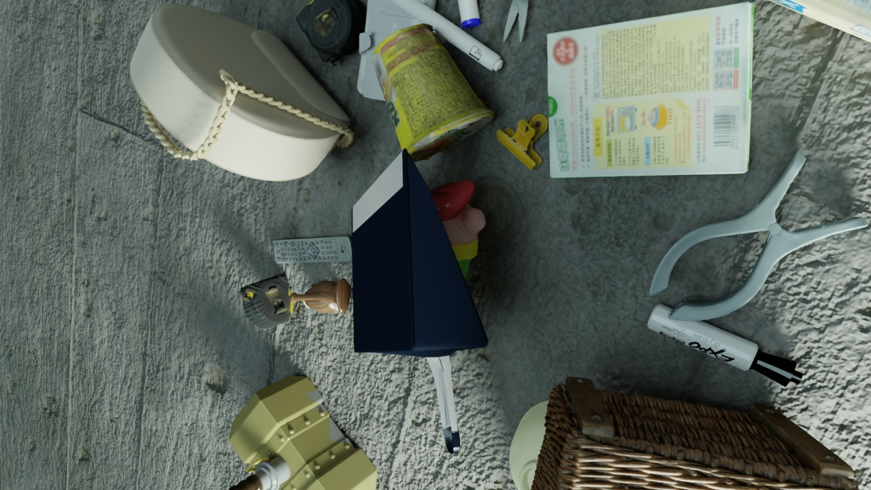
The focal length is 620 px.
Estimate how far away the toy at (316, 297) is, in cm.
75.8
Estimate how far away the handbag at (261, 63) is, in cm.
66.6
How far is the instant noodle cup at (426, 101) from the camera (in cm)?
60.7
